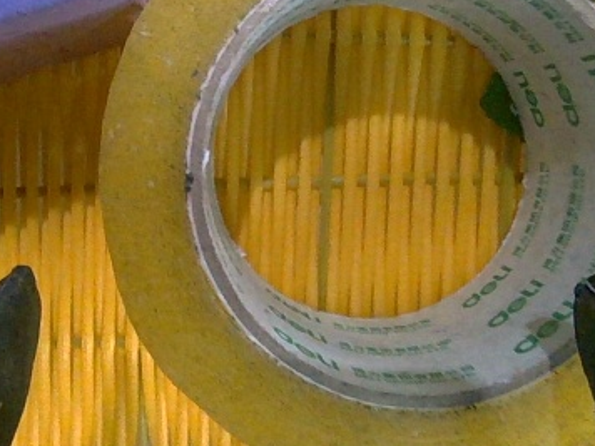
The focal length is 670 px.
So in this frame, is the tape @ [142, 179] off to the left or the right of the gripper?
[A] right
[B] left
B
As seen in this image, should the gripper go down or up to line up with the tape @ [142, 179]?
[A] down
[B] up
B
